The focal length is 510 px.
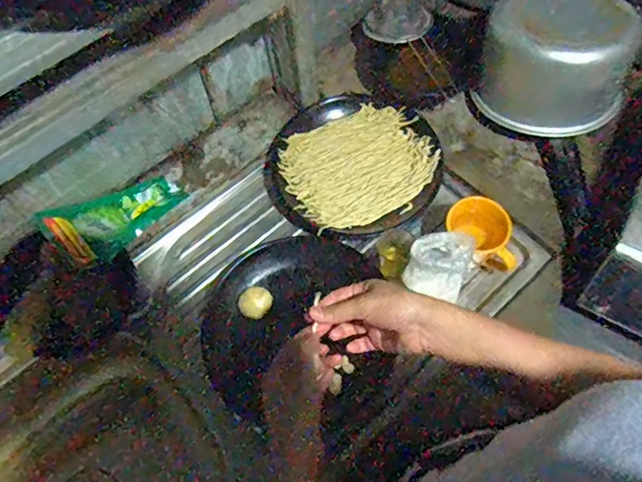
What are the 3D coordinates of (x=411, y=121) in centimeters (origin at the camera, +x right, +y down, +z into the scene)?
(14.3, -18.8, 78.9)

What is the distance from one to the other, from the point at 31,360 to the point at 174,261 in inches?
8.87

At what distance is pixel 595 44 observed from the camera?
0.66 m

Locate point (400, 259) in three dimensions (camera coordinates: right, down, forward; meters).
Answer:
(0.109, 0.025, 0.692)

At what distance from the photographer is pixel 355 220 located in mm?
733

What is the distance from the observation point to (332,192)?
2.492 feet

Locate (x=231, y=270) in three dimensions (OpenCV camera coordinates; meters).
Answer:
(-0.130, 0.042, 0.741)

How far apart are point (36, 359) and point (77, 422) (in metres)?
0.11

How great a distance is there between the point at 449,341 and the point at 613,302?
1.024ft

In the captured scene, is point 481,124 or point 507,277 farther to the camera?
point 481,124

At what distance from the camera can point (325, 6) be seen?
2.609 ft

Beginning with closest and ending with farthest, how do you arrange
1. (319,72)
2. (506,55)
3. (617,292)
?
(617,292)
(506,55)
(319,72)

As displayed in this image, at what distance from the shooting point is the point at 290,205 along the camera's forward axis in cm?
75.1

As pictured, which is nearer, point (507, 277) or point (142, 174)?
point (507, 277)

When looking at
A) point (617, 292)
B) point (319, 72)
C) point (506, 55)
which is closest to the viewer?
point (617, 292)

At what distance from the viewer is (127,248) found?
2.361 feet

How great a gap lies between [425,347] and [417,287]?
13.5 centimetres

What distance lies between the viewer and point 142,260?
728mm

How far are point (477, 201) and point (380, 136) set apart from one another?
0.21 m

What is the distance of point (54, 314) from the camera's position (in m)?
0.70

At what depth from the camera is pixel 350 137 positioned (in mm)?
806

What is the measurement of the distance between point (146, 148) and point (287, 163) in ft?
0.69

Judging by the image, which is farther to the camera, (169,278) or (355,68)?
(355,68)
